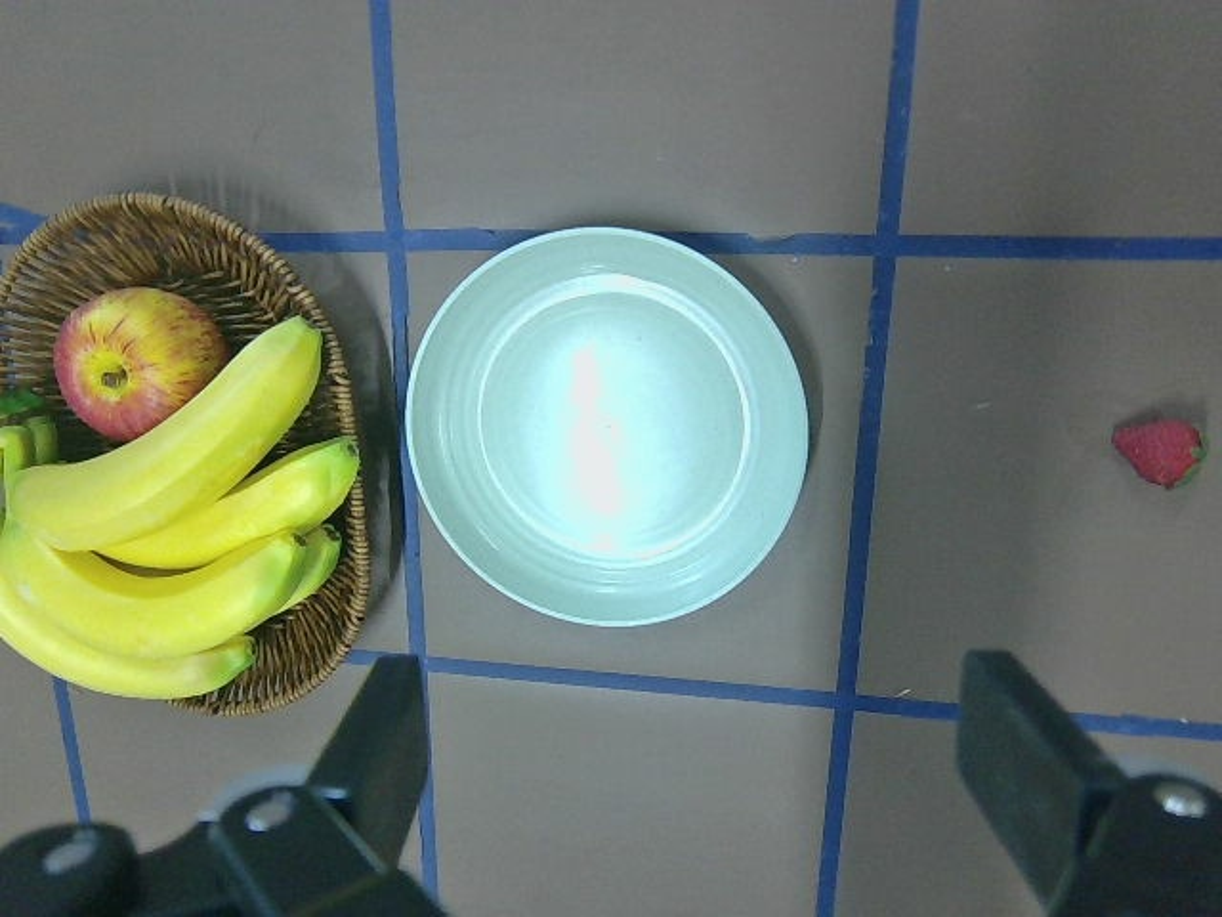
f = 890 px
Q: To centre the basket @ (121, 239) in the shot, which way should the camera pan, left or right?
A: left
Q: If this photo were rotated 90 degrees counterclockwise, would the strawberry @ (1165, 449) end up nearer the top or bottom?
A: top
